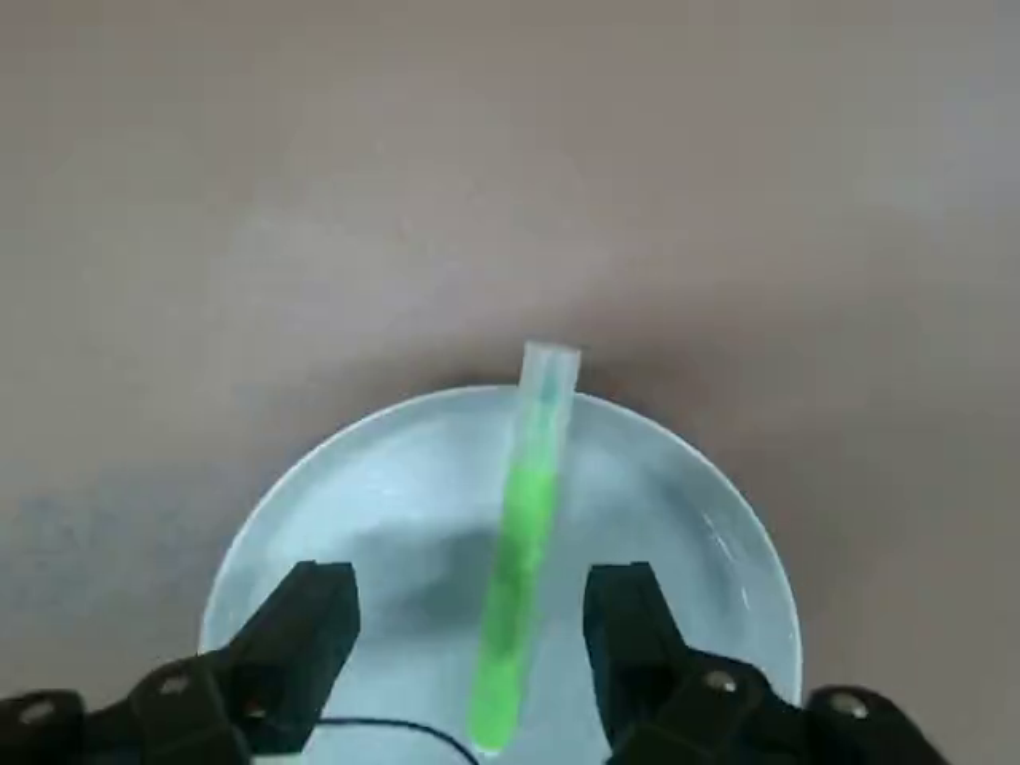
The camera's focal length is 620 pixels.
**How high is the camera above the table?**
The camera is at 0.201 m.

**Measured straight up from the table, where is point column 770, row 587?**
It's 0.018 m up.

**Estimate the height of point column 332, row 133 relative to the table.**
Its height is 0.000 m.

